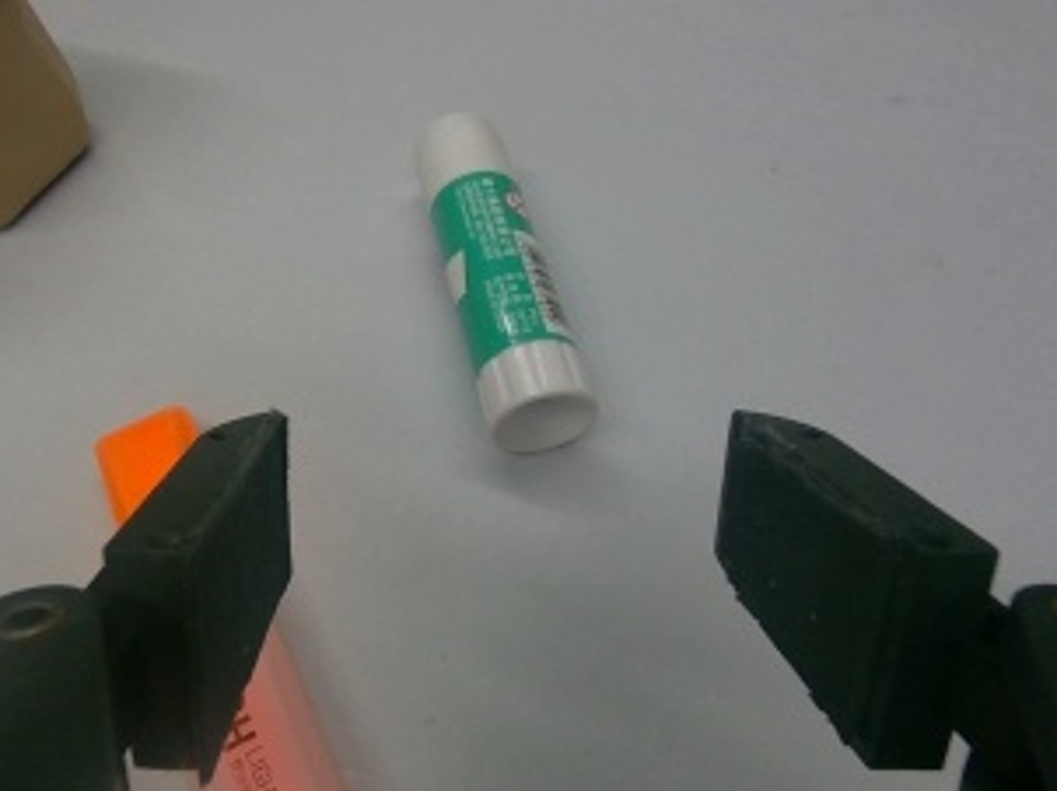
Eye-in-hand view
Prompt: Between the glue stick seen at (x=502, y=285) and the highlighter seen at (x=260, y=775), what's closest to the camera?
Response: highlighter

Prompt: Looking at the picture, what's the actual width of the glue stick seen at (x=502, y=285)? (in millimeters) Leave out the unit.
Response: 23

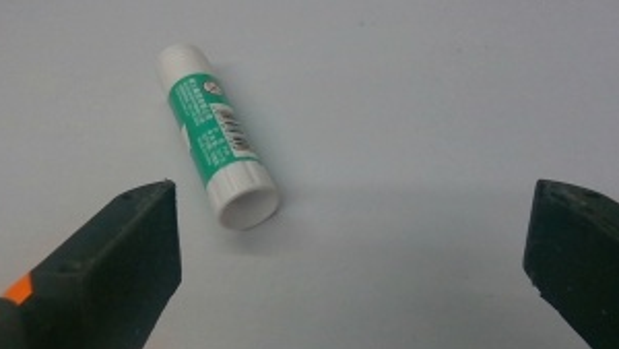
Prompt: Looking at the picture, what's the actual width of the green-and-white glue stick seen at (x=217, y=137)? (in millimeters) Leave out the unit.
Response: 23

